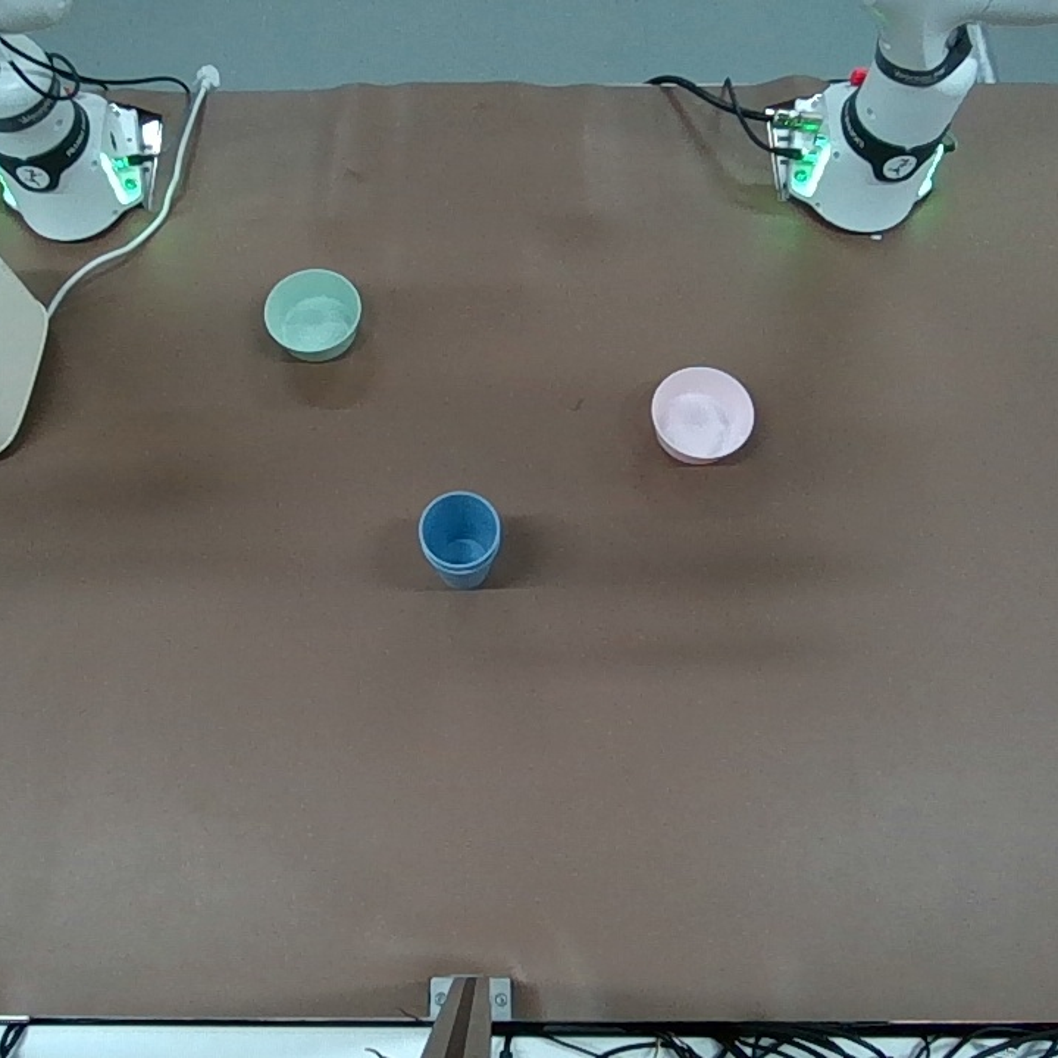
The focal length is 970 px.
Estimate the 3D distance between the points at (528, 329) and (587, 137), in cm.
31.4
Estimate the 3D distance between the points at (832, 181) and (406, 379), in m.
0.605
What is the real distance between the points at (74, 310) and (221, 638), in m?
0.496
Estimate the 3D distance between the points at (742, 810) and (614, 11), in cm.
220.5
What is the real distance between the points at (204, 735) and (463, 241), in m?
0.703
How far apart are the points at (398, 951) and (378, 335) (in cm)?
72.5
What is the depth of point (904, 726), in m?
1.053
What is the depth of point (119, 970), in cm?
98.0
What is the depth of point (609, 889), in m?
1.002
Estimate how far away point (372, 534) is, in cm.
114.6
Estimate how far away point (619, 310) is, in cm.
124.6
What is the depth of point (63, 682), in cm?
109.0
